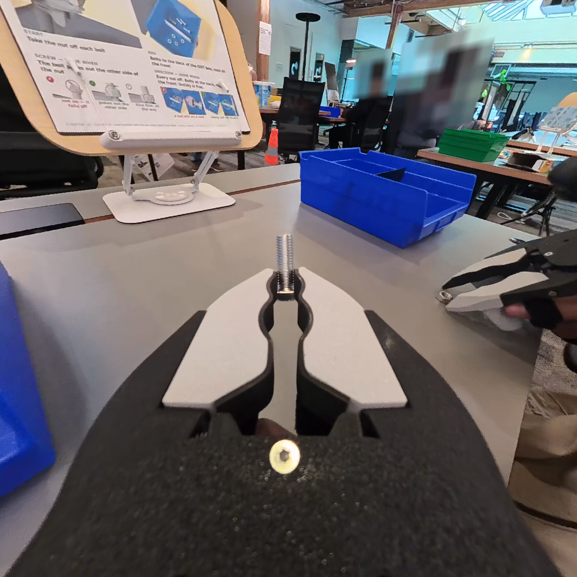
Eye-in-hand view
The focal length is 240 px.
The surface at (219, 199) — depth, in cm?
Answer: 52 cm
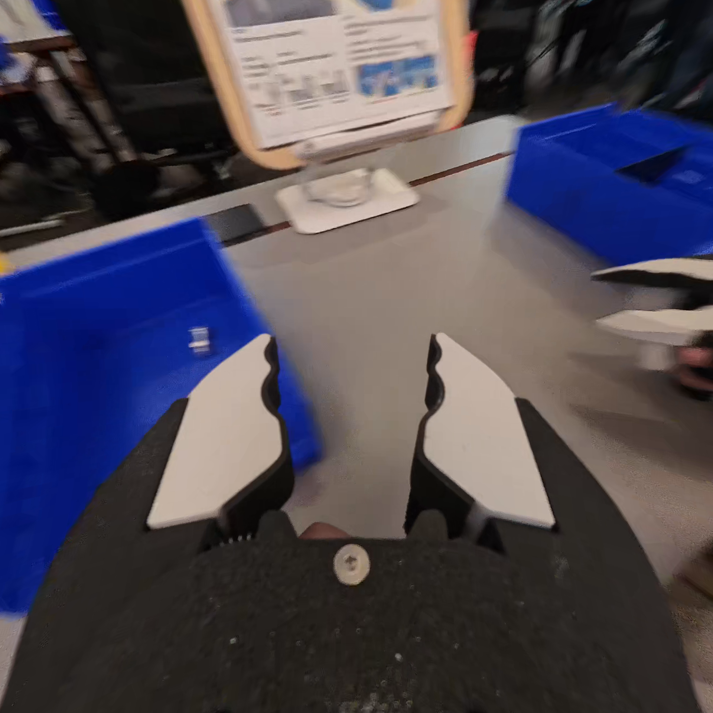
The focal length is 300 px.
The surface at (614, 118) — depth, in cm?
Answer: 50 cm
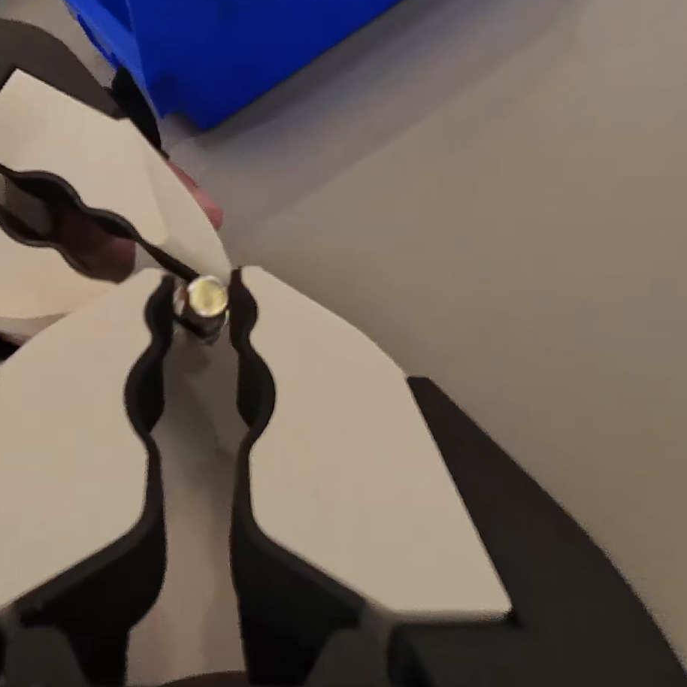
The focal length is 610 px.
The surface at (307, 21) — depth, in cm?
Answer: 33 cm
